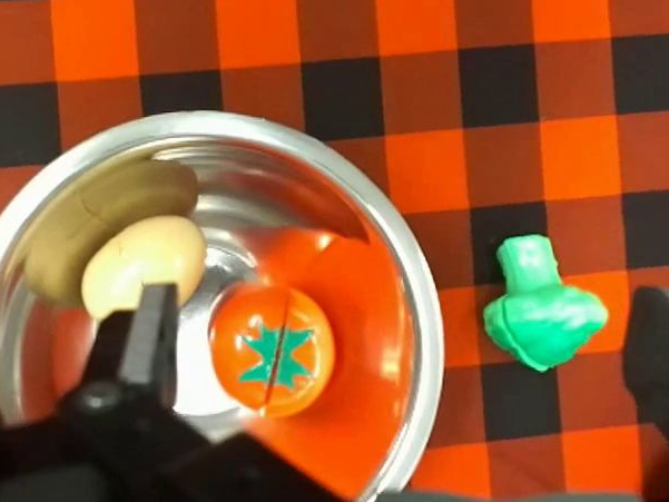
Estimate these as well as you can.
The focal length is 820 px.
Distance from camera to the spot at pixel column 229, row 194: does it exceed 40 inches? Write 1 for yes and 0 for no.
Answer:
0
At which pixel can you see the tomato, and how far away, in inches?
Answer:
column 273, row 353, 14.8 inches
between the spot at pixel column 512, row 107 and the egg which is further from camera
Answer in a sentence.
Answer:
The spot at pixel column 512, row 107 sits farther back.
